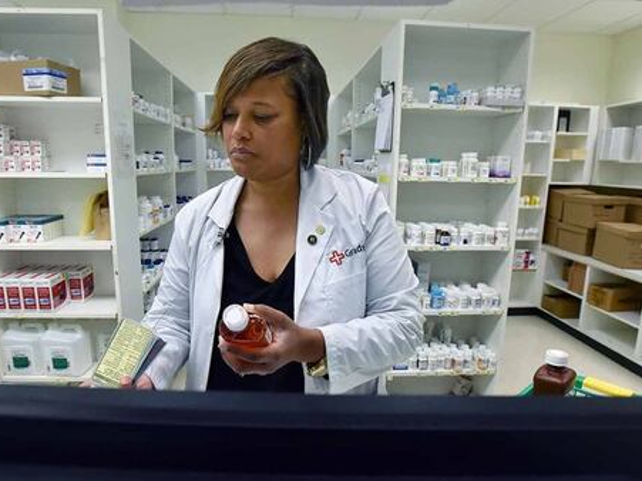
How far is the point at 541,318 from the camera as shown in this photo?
5.08 meters

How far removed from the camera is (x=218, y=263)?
101 centimetres

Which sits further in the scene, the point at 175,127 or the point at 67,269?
the point at 175,127

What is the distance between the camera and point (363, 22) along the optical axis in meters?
5.23

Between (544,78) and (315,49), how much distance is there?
2899mm

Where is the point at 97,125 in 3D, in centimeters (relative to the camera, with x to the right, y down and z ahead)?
(-133, -68, 239)

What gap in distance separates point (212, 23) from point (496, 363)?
15.6 feet

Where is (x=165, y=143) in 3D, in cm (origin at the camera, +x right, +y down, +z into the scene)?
(-134, -84, 351)

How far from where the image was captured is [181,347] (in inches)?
41.5

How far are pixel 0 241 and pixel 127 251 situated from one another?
66 centimetres

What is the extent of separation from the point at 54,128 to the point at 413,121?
2.21 m

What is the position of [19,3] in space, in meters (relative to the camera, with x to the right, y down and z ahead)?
(-3.15, -2.47, 4.15)

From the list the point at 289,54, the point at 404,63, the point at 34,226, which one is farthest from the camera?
the point at 404,63

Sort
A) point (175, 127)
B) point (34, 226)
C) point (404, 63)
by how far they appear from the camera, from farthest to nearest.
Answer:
point (175, 127) > point (404, 63) > point (34, 226)

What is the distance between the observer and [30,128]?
92.9 inches

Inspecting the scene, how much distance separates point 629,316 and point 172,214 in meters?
4.23

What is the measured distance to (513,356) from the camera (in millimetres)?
3974

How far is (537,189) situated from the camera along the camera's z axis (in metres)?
4.94

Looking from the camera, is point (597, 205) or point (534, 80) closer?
point (597, 205)

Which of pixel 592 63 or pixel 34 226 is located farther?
pixel 592 63

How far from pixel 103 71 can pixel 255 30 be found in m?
3.43

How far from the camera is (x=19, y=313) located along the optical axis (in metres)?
2.25

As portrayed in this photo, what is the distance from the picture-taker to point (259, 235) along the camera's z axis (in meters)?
1.07
